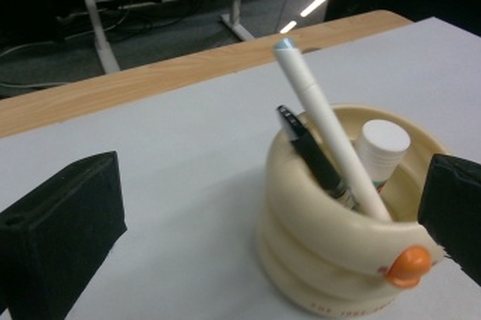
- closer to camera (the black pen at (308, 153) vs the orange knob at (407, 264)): orange knob
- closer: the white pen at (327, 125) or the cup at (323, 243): cup
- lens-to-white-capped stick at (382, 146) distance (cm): 15.6
